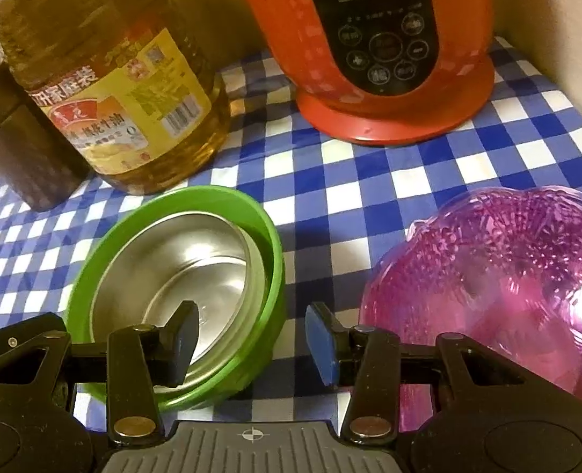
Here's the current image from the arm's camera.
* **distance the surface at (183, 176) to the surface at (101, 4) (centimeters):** 18.9
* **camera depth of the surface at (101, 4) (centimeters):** 25.3
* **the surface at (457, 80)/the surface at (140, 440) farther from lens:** surface at (457, 80)
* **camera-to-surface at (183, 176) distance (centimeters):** 39.0
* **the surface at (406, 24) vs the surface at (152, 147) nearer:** surface at (406, 24)
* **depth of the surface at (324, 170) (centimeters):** 34.2
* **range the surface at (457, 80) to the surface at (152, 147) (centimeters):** 27.3
